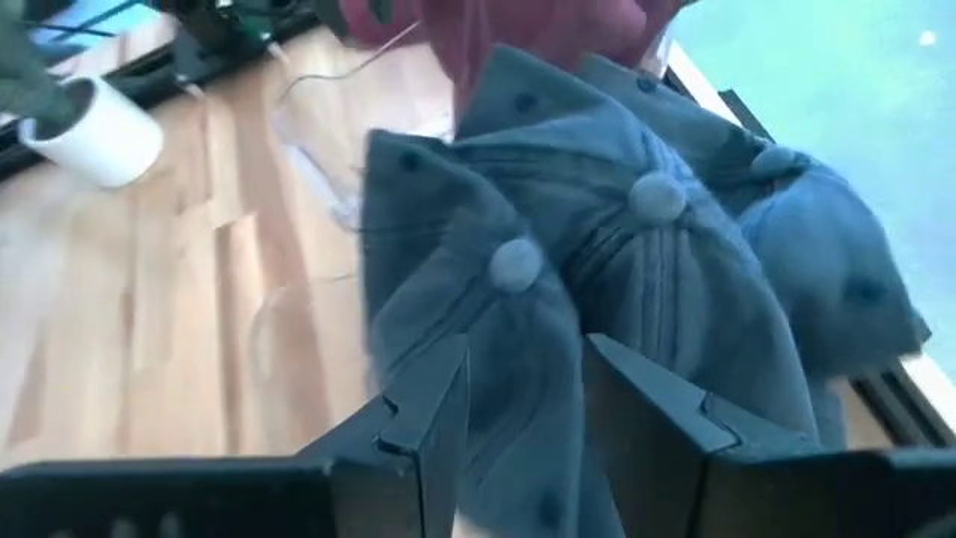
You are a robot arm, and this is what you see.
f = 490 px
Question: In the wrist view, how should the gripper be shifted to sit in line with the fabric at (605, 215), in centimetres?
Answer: Correction is 2.9 centimetres to the right and 1.6 centimetres up.

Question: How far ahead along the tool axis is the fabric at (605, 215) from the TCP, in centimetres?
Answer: Around 6.2 centimetres to go.

